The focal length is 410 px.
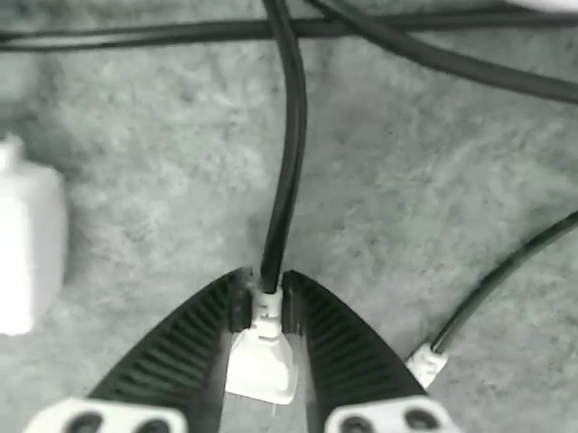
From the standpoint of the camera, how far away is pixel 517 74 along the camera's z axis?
0.093 meters

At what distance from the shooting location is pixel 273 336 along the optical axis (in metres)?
0.125

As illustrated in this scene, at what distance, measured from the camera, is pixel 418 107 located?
100mm

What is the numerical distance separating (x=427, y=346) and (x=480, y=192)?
59mm

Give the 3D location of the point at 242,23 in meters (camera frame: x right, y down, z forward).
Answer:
(-0.009, -0.042, 0.091)

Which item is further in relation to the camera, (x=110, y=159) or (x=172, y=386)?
(x=110, y=159)

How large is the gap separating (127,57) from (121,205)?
1.66 inches

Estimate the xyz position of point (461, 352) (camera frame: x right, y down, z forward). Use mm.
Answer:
(61, 48, 143)

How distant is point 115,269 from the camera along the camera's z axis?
0.432ft

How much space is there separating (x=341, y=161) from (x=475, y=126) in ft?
0.110

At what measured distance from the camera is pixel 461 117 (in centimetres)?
10.1

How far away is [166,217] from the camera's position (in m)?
0.121

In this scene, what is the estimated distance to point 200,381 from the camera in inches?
3.37

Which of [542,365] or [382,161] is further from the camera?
[542,365]

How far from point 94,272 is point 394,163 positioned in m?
0.099

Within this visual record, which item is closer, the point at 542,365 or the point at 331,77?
the point at 331,77

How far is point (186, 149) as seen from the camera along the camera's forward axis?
0.109 m
